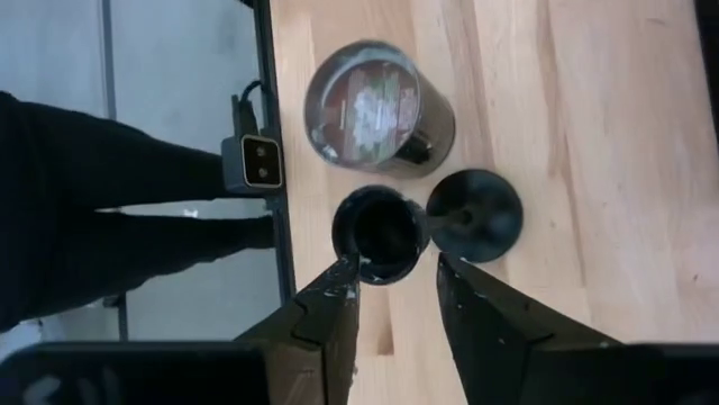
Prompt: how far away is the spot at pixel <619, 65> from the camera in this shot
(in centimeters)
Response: 22.8 centimetres

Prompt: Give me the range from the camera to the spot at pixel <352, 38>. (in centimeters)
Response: 31.2 centimetres

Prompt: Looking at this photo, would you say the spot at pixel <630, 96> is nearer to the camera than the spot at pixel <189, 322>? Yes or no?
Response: yes

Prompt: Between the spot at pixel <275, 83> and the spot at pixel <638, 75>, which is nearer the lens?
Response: the spot at pixel <638, 75>

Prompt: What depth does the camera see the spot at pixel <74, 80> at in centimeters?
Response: 174.6 centimetres

